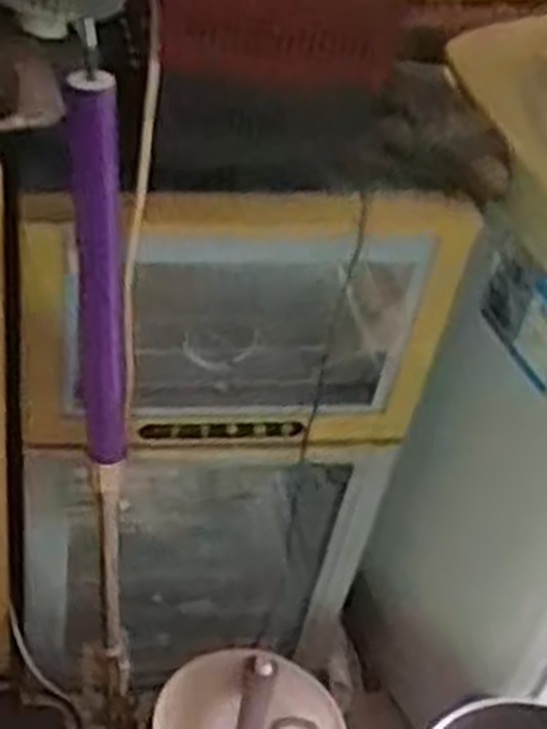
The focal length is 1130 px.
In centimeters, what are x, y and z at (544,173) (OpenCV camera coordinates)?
(24.9, -17.5, 111.1)

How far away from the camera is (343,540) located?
1370mm

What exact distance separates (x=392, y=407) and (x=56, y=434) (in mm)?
349

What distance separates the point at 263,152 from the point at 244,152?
0.054 ft

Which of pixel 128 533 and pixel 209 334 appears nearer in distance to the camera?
pixel 209 334

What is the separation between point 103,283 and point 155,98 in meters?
0.171

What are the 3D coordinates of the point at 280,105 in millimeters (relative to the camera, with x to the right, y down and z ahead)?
(3, -209, 948)

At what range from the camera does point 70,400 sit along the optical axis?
3.634ft

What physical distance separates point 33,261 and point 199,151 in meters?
0.179

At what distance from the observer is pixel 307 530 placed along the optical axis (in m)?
1.375

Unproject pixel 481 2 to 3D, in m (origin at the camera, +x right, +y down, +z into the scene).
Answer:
(0.223, -0.394, 1.320)

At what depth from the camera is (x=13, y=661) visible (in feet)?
4.703

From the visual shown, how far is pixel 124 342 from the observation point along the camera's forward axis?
3.492 ft

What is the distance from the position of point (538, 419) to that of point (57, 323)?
493 millimetres

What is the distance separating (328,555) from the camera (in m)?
1.374

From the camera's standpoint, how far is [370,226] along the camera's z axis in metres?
1.027

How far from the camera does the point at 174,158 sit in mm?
975

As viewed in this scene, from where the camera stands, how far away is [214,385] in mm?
1162

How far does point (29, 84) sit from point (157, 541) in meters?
0.894
